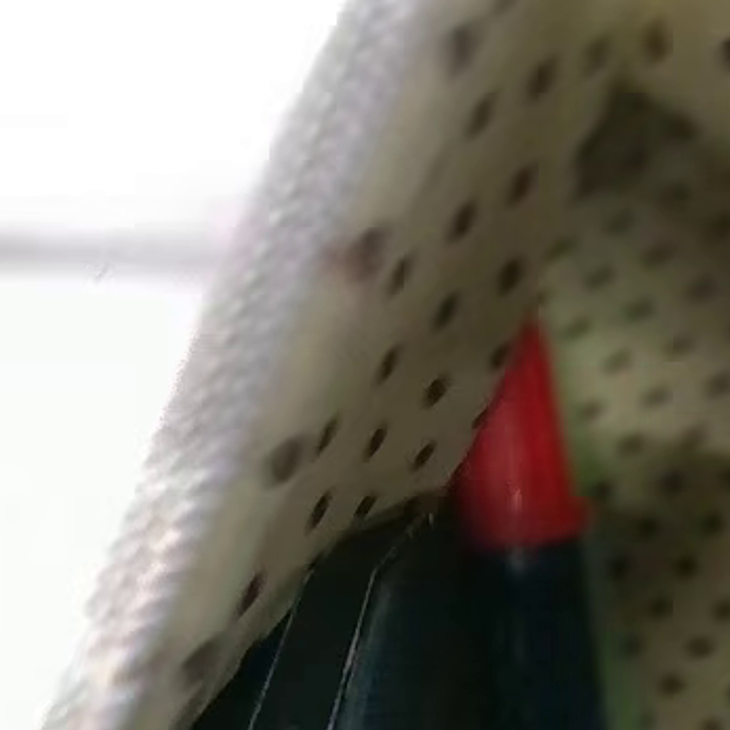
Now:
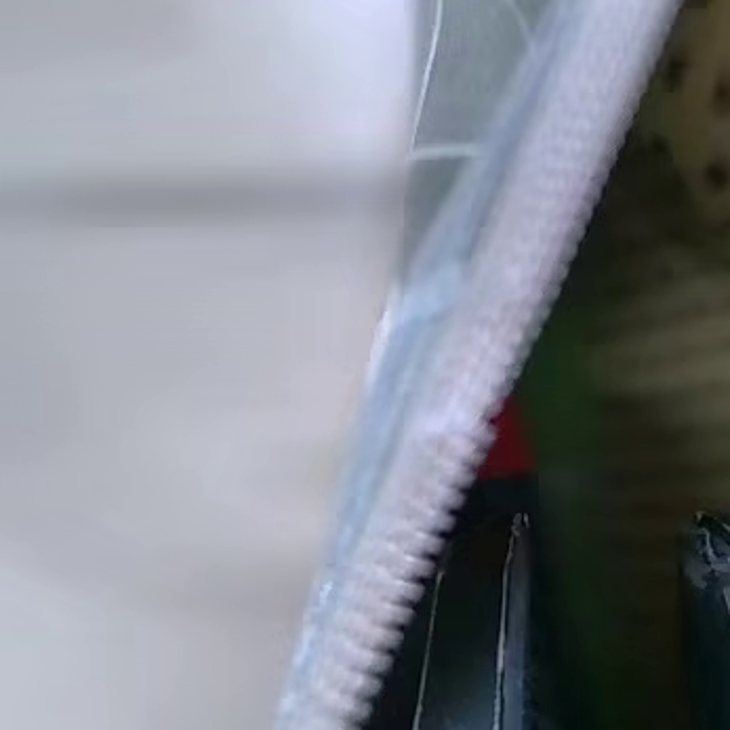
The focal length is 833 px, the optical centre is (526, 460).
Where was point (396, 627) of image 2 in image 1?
on the gripper
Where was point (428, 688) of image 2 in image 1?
on the gripper
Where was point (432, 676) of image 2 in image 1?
on the gripper
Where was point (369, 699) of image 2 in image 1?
on the gripper
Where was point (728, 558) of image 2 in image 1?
on the gripper
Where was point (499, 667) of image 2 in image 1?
on the gripper
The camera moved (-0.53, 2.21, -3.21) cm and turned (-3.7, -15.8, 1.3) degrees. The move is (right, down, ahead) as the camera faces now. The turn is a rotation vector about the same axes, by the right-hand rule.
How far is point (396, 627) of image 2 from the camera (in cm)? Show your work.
Same point in image 1: it moves with the camera, so can't triangulate
Depth ≈ 7.2 cm
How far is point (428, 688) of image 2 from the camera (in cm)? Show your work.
Same point in image 1: it moves with the camera, so can't triangulate
Depth ≈ 6.4 cm
